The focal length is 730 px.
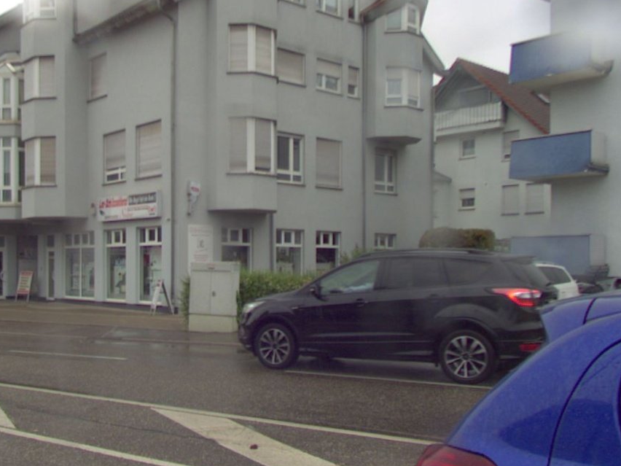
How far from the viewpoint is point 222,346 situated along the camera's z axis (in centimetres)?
1409

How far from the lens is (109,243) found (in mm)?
24711

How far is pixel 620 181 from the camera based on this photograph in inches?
838

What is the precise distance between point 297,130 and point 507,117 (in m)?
18.5

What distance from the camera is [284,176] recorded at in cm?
2723

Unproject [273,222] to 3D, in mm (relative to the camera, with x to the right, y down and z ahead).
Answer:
(-1268, -364, 24549)

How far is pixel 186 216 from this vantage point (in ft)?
71.7

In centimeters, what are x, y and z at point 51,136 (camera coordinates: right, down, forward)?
(-901, -332, 2448)

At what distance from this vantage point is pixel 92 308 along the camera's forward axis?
24.6 m

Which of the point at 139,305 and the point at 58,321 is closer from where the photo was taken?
the point at 58,321

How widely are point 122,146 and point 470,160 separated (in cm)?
2354

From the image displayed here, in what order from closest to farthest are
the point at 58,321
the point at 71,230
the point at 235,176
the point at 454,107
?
the point at 58,321 < the point at 235,176 < the point at 71,230 < the point at 454,107

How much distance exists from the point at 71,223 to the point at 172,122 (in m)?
6.87

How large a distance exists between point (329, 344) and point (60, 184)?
17.1 meters

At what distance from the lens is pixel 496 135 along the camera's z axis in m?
41.3

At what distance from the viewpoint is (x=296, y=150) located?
26414 millimetres

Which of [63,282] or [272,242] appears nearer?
[272,242]

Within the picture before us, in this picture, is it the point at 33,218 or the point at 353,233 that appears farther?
the point at 353,233

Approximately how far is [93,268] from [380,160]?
13813mm

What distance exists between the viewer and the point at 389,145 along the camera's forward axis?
29.6 metres

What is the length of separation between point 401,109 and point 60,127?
41.2 ft

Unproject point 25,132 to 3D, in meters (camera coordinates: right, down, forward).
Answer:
(-10.15, -3.57, 24.89)

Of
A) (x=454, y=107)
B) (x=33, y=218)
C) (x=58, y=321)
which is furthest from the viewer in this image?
(x=454, y=107)
